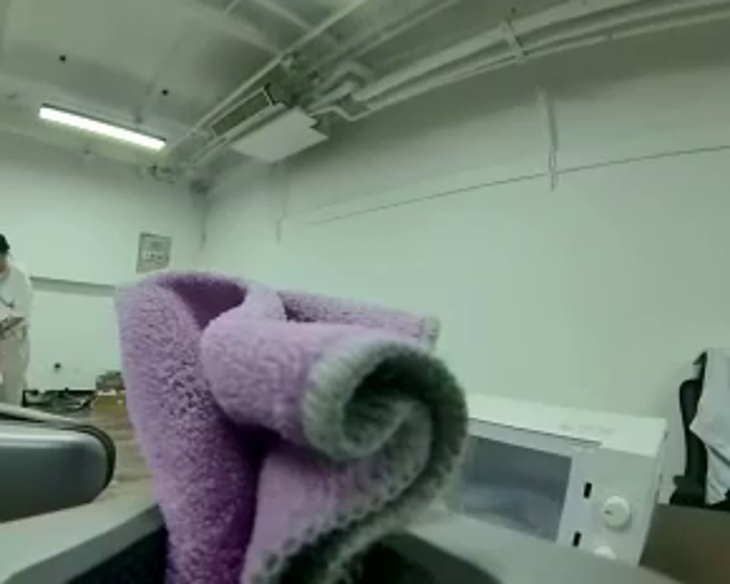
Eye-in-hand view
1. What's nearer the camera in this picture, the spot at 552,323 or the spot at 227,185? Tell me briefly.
The spot at 552,323 is in front.
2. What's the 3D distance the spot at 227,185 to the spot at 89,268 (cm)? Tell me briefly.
That's roughly 213 centimetres.
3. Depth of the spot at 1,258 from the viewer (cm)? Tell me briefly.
It's 176 centimetres away.
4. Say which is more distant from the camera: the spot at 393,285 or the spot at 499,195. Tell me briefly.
The spot at 393,285 is further.
